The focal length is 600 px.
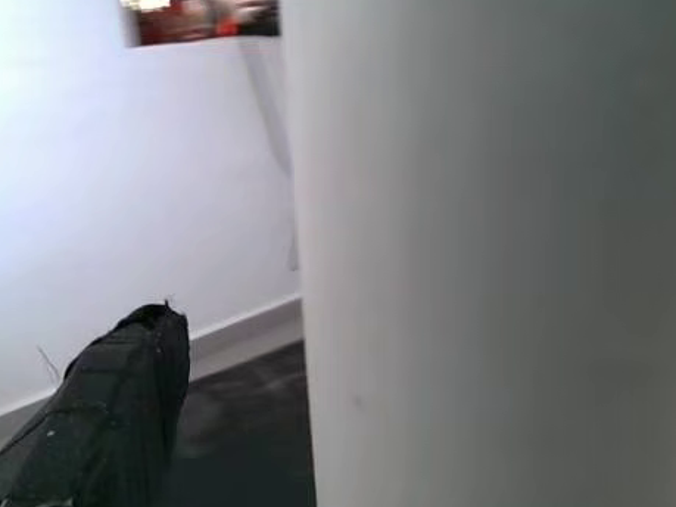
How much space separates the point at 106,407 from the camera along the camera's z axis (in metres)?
0.070

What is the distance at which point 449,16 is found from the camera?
51 mm

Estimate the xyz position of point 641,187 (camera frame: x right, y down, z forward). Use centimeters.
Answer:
(2.3, -0.5, 4.8)

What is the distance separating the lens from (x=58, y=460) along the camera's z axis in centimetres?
6.2

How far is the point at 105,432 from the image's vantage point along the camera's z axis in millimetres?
66

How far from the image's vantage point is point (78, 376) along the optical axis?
7.9 cm

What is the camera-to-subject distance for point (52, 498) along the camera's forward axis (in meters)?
0.058

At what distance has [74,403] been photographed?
71mm

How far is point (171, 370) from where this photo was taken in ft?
0.295

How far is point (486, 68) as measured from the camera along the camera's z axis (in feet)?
0.149
